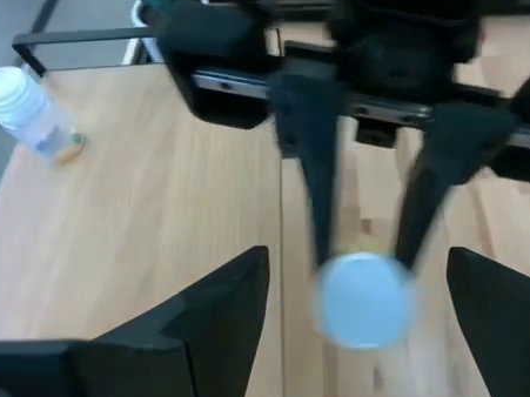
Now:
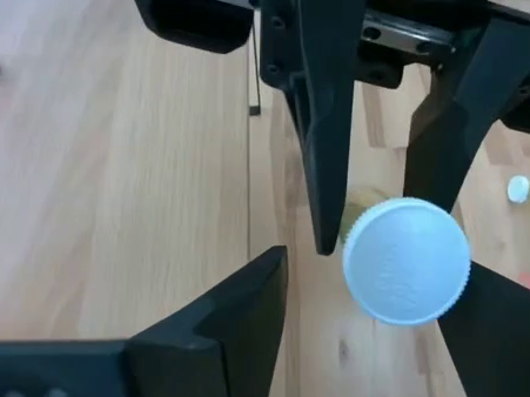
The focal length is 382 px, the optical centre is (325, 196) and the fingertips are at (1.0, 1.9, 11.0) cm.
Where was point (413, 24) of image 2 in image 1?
[396, 101]
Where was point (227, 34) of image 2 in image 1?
[252, 115]
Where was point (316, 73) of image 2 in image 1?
[311, 152]
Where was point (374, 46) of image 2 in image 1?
[367, 119]
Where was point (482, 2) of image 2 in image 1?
[449, 85]
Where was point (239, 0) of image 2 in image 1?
[257, 94]
